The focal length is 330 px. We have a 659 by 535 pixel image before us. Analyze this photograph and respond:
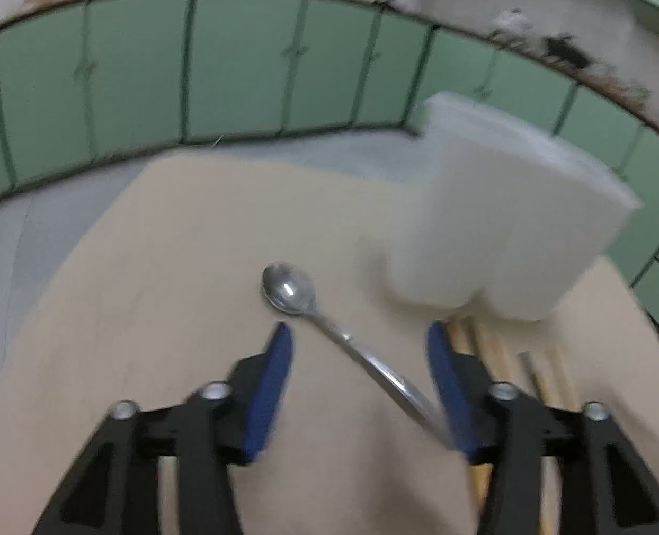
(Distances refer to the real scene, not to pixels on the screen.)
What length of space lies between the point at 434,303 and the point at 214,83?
53.92 inches

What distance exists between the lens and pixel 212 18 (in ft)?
3.113

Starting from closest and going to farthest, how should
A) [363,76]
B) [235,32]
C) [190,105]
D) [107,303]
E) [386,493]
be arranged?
1. [386,493]
2. [107,303]
3. [235,32]
4. [190,105]
5. [363,76]

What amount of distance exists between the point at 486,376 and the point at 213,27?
4.671 ft

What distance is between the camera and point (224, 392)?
2.99 inches

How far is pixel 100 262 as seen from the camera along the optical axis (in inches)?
7.32

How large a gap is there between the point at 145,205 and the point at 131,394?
0.526 ft

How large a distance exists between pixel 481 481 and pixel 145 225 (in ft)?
0.887

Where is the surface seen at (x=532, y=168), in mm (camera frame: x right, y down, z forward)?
(92, -45, 123)

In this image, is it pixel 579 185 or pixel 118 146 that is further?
pixel 118 146

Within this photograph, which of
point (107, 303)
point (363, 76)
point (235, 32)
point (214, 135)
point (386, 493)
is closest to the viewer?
point (386, 493)

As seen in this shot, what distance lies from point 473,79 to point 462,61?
0.444 ft

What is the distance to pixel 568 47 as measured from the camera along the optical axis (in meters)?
1.006

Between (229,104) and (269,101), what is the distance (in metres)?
0.196

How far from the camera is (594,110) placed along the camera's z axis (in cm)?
93.9

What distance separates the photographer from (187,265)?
200 mm

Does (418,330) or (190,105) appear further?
(190,105)

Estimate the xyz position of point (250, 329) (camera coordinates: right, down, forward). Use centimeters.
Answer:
(-4.4, 3.4, 17.6)

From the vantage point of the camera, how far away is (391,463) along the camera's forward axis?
0.132m

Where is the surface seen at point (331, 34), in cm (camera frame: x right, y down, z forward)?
(-1.4, -108.4, 124.6)

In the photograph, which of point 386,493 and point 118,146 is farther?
point 118,146

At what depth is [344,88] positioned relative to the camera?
1.521m

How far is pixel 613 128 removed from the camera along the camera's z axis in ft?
2.922
